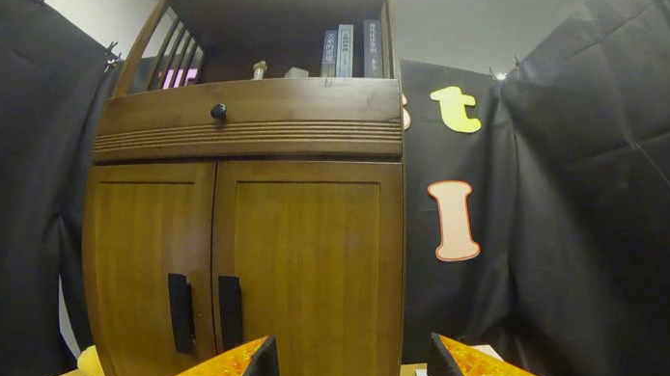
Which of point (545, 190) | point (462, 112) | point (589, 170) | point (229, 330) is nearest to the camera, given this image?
point (229, 330)

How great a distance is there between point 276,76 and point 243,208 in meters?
0.610

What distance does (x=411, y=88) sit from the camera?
51.23 inches

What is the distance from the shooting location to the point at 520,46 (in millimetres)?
1264

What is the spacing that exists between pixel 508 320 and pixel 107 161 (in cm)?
126.8

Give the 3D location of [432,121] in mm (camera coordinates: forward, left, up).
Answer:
(1201, -396, 312)

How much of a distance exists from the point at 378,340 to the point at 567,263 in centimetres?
70.4

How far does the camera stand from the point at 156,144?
44.7 centimetres

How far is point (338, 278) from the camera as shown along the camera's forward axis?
0.408 m

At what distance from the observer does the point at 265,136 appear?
17.81 inches

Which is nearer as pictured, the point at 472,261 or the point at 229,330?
the point at 229,330

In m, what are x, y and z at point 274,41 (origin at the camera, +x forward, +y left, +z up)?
(0.874, 0.195, 0.528)

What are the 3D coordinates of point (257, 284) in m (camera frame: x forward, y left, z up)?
(0.406, 0.111, -0.152)

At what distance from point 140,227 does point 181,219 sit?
8.2cm

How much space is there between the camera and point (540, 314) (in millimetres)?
751

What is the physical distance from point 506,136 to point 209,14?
3.909 feet

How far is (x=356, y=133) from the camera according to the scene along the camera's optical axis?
1.492ft

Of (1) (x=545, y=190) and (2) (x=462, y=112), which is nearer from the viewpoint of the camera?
(1) (x=545, y=190)

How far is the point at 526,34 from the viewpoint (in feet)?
4.170

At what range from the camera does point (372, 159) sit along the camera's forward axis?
45.0cm

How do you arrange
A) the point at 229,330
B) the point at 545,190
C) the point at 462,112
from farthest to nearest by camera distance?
the point at 462,112
the point at 545,190
the point at 229,330

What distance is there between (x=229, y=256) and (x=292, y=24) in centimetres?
75.5

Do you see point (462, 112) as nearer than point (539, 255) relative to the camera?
No
